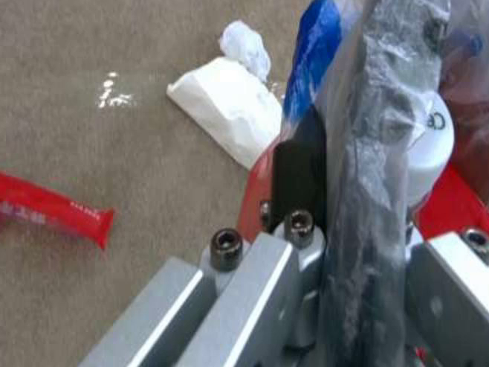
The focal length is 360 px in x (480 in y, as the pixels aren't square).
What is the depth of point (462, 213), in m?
0.237
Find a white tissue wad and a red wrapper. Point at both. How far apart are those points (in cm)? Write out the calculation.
White tissue wad: pixel (225, 99), depth ≈ 51.9 cm
Red wrapper: pixel (17, 199), depth ≈ 36.5 cm
Offset across the image ≈ 20.4 cm
Depth offset = 51.9 − 36.5 = 15.4 cm
Total distance = √(offset across the image² + depth offset²) = √(20.4² + 15.4²) = 25.6 cm
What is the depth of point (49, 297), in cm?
37.5
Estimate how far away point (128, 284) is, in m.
0.413
